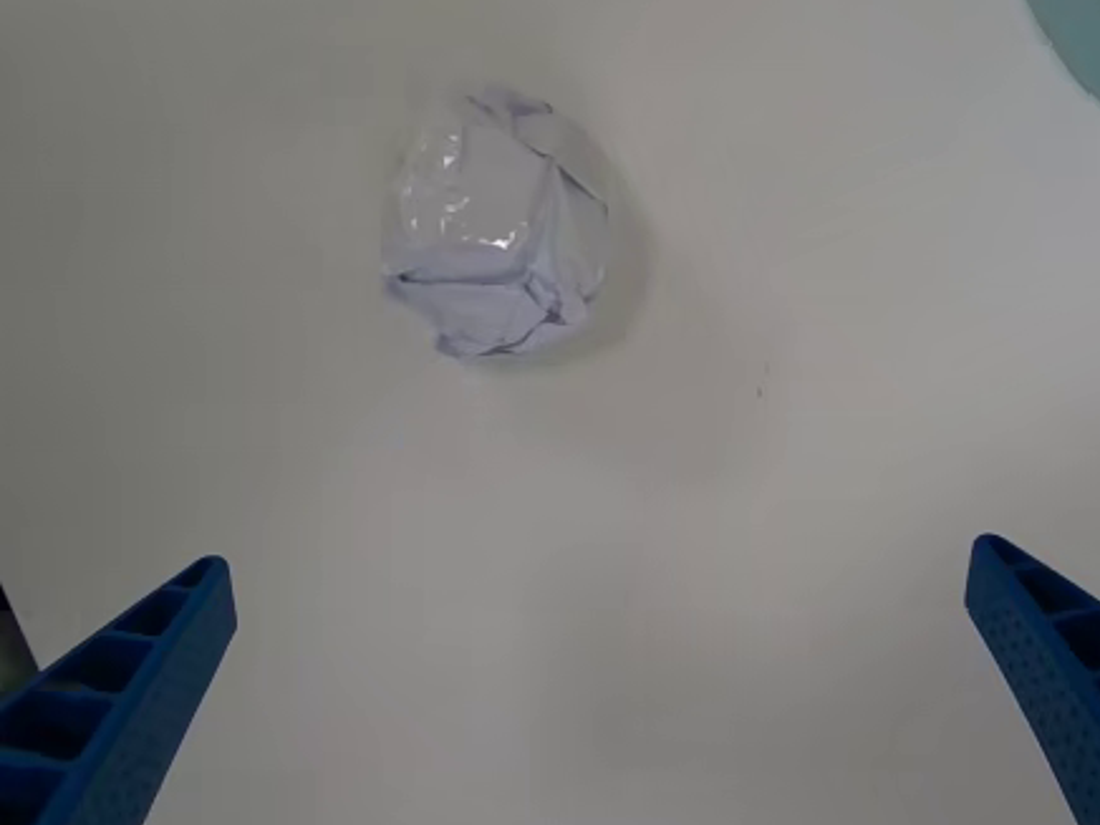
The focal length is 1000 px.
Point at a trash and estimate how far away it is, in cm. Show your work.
Position in the image: (498, 218)
Edge pixels: (495, 87), (495, 351)
Apparent span = 351 - 87 = 264 px
Physical span ≈ 7.5 cm
Depth = focal length * physical span / apparent span = 1000 * 7.5 / 264 = 28.4 cm
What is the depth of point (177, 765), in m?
0.29
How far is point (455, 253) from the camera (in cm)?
26.7
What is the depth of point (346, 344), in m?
0.32
